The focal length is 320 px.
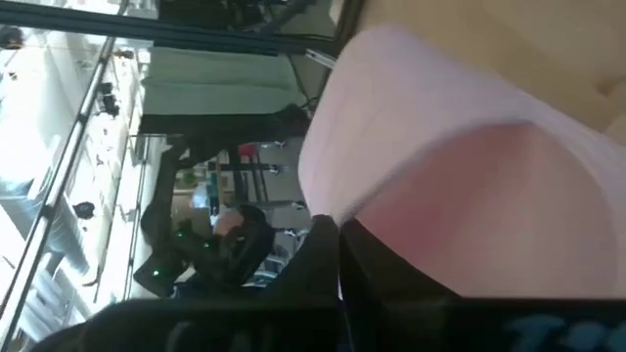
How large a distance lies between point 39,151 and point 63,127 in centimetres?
31.3

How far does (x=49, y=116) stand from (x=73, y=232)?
1.167 m

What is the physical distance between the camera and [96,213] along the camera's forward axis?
3463 millimetres

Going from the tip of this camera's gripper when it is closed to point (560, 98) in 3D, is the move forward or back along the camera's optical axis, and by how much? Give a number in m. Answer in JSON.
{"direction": "forward", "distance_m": 0.215}

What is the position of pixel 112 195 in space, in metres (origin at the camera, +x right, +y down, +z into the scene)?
(-2.290, 0.239, 3.623)

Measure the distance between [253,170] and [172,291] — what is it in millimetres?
3153

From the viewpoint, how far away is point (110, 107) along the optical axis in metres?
3.356

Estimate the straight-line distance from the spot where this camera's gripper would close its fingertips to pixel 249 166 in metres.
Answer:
3.613

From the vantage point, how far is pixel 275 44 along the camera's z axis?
736mm

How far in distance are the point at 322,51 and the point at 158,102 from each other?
2522mm

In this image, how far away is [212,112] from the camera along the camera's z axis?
9.616ft

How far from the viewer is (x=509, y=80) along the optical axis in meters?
0.382

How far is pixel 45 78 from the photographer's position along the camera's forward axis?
2556mm

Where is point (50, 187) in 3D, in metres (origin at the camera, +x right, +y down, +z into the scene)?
(-2.019, 0.100, 2.420)

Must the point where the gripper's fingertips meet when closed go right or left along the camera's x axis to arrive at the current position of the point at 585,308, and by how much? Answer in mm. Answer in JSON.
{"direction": "right", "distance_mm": 19}

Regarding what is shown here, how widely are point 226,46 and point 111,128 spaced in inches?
134.43

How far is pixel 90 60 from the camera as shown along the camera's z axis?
9.978 ft

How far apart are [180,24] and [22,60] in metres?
2.639

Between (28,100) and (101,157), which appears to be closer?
(28,100)

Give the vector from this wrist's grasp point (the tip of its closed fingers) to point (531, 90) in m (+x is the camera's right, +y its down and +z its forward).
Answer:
(0.239, -0.114, 0.246)

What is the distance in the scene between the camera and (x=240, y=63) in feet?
10.695

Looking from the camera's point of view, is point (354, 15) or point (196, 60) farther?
point (196, 60)

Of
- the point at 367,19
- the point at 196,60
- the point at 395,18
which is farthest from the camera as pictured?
the point at 196,60

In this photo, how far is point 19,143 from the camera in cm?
231.7

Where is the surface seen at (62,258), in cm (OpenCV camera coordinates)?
(-234.3, 79.2, 294.1)

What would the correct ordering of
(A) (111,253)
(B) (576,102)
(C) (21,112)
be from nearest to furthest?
(B) (576,102), (C) (21,112), (A) (111,253)
